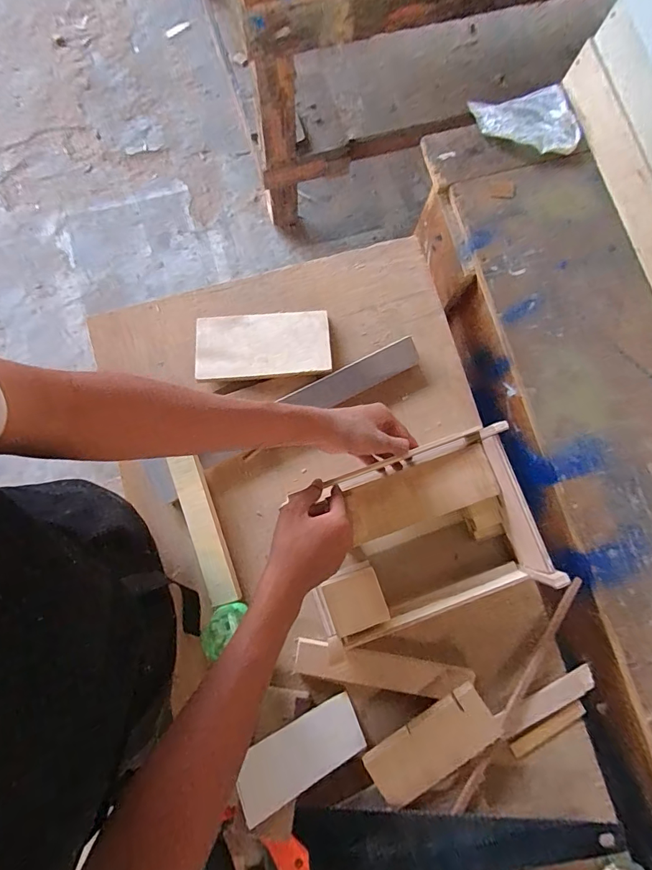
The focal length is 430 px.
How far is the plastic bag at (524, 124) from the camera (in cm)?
69.4
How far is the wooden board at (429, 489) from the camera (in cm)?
53.9
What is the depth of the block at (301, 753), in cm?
53.7
